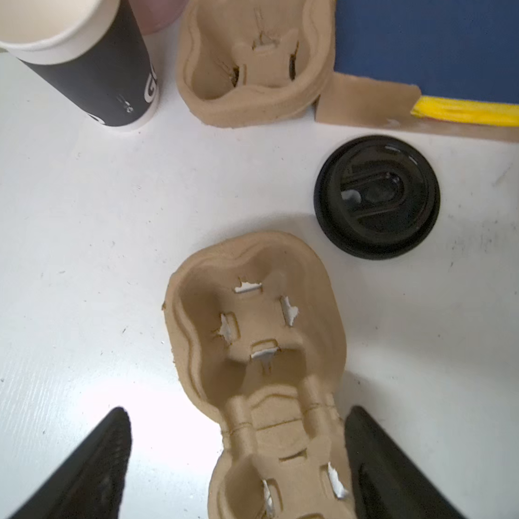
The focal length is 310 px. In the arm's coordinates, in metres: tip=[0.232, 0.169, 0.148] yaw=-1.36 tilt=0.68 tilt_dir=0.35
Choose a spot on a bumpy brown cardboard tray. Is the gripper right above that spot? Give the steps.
Bumpy brown cardboard tray: at (256, 334)
Spot straight below the gripper: (254, 360)
Error right in the picture ≈ 0.002 m
Error up in the picture ≈ 0.017 m
Picture right, in the arm's axes = (cos(yaw), sin(yaw)) = (cos(-1.36), sin(-1.36)) = (0.209, -0.978)
Picture up, in the arm's axes = (-sin(yaw), cos(yaw)) = (0.978, 0.209)
Move = error right * picture right + error up * picture up = 0.002 * (0.209, -0.978) + 0.017 * (0.978, 0.209) = (0.017, 0.002) m
New position = tip + move = (0.232, 0.169) + (0.017, 0.002) = (0.249, 0.171) m
Length of the move = sqrt(0.017^2 + 0.002^2) = 0.017 m
Lined up (within 0.02 m)? 0.017 < 0.02, so yes
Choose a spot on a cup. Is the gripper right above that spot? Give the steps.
Cup: at (61, 20)
Spot straight below the gripper: (254, 360)
Error right in the picture ≈ -0.096 m
Error up in the picture ≈ 0.174 m
Picture right, in the arm's axes = (cos(yaw), sin(yaw)) = (cos(-1.36), sin(-1.36)) = (0.209, -0.978)
Picture up, in the arm's axes = (-sin(yaw), cos(yaw)) = (0.978, 0.209)
Move = error right * picture right + error up * picture up = -0.096 * (0.209, -0.978) + 0.174 * (0.978, 0.209) = (0.150, 0.130) m
New position = tip + move = (0.232, 0.169) + (0.150, 0.130) = (0.382, 0.299) m
Length of the move = sqrt(0.150^2 + 0.130^2) = 0.198 m
Lined up (within 0.02 m)? 0.198 >= 0.02, so no
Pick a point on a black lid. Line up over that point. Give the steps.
Black lid: at (377, 196)
Spot straight below the gripper: (254, 360)
Error right in the picture ≈ 0.089 m
Error up in the picture ≈ 0.107 m
Picture right, in the arm's axes = (cos(yaw), sin(yaw)) = (cos(-1.36), sin(-1.36)) = (0.209, -0.978)
Picture up, in the arm's axes = (-sin(yaw), cos(yaw)) = (0.978, 0.209)
Move = error right * picture right + error up * picture up = 0.089 * (0.209, -0.978) + 0.107 * (0.978, 0.209) = (0.123, -0.065) m
New position = tip + move = (0.232, 0.169) + (0.123, -0.065) = (0.355, 0.104) m
Length of the move = sqrt(0.123^2 + (-0.065)^2) = 0.139 m
Lined up to begin with (within 0.02 m)? 0.139 >= 0.02, so no
